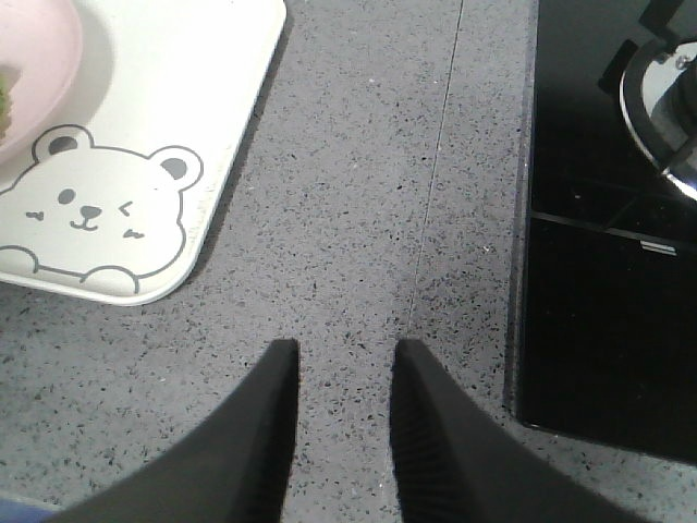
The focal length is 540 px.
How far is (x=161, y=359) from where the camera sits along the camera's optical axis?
0.274m

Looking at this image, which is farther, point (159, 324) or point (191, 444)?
point (159, 324)

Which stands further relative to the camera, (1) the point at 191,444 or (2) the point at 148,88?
(2) the point at 148,88

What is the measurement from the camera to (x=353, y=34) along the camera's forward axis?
15.99 inches

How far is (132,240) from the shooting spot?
0.305 metres

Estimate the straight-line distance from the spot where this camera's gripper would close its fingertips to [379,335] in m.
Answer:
0.169

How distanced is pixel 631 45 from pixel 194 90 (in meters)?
0.326

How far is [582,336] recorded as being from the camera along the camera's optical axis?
0.288 metres

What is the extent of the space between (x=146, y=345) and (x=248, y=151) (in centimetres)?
13.6

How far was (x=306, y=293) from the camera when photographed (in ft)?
0.975

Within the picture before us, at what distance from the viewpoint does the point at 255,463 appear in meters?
0.070

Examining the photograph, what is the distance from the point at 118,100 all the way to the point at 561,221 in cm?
29.1

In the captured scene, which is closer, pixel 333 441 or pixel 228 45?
pixel 333 441

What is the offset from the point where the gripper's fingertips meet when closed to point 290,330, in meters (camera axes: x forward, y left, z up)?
(0.166, 0.032, -0.015)

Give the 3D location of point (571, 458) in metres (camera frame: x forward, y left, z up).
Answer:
(0.263, -0.107, -0.103)

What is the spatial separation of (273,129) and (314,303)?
128 millimetres

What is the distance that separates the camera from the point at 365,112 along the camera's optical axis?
0.368m

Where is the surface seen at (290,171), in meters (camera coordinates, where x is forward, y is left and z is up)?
(0.338, 0.037, 0.046)

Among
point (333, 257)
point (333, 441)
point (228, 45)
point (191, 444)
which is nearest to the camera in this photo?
point (191, 444)

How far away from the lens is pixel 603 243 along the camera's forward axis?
32.0 cm

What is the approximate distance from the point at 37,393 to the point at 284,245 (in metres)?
0.143

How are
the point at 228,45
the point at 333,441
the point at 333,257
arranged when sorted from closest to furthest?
the point at 333,441, the point at 333,257, the point at 228,45

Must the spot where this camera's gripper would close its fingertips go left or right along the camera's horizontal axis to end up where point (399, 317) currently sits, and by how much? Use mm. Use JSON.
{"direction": "right", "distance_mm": 27}

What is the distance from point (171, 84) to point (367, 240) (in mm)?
175

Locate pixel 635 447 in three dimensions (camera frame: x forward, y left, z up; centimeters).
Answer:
(26.0, -13.6, -9.6)

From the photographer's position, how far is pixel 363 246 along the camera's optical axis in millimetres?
314

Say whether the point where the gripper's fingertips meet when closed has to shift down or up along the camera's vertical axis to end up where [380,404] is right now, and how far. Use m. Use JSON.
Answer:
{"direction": "down", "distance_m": 0.050}
